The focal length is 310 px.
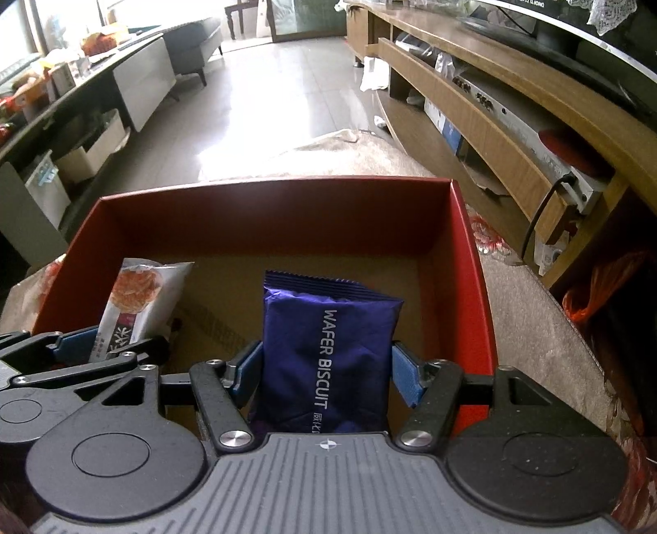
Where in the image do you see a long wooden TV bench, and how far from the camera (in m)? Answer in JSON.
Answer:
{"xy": [494, 139], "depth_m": 0.293}

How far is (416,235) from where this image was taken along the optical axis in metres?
0.203

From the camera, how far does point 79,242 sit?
0.577ft

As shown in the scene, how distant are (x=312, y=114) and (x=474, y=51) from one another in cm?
78.6

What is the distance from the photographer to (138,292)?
0.527ft

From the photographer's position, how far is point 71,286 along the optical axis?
0.168m

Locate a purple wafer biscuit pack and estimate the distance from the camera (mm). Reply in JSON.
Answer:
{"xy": [328, 341], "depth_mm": 126}

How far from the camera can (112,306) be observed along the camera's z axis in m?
0.155

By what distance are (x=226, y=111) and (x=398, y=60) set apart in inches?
30.75

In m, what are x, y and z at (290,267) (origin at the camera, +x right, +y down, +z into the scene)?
(-0.028, -0.007, 0.222)

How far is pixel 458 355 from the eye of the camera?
145 mm

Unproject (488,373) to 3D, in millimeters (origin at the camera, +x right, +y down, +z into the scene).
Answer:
(66, 39, 110)

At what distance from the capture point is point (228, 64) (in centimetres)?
154.5

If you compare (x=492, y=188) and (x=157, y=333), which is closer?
(x=157, y=333)

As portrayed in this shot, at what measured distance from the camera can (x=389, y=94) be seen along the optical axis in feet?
2.407

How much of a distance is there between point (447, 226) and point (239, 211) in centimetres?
13.6

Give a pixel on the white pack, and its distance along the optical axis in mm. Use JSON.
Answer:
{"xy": [139, 296], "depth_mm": 159}

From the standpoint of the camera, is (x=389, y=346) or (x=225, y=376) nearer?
(x=225, y=376)

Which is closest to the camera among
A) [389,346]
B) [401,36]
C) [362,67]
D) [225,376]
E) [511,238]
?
[225,376]

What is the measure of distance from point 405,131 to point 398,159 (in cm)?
40.1
